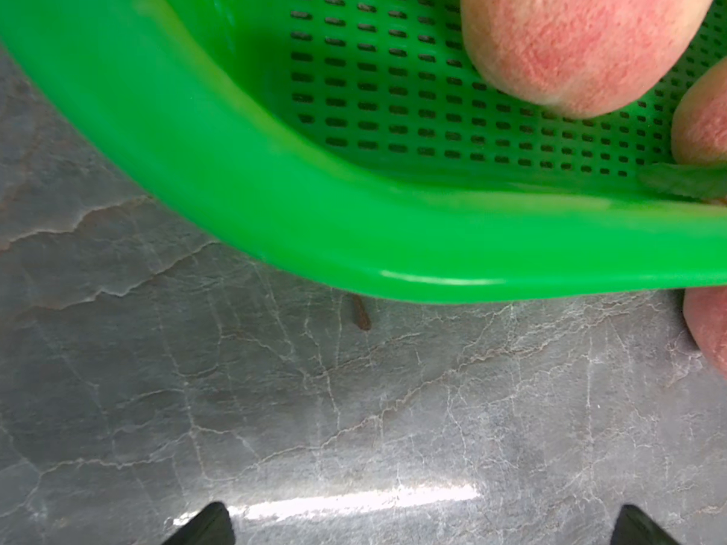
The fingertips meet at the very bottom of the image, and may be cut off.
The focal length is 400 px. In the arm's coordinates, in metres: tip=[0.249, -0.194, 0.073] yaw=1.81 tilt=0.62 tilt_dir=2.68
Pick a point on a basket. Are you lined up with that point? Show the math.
Basket: at (292, 103)
Going straight down, the gripper lands at: (346, 440)
Error right in the image ≈ -0.020 m
Error up in the image ≈ 0.113 m
Image right, in the arm's axes = (cos(yaw), sin(yaw)) = (cos(1.81), sin(1.81)) = (-0.237, 0.972)
Image up, in the arm's axes = (-sin(yaw), cos(yaw)) = (-0.972, -0.237)
Move = error right × image right + error up × image up = -0.020 × (-0.237, 0.972) + 0.113 × (-0.972, -0.237) = (-0.105, -0.046) m
Target = tip + move = (0.249, -0.194) + (-0.105, -0.046) = (0.144, -0.240) m
Distance to move = √((-0.105)² + (-0.046)²) = 0.115 m
Lined up (within 0.02 m)? 0.115 ≥ 0.02, so no
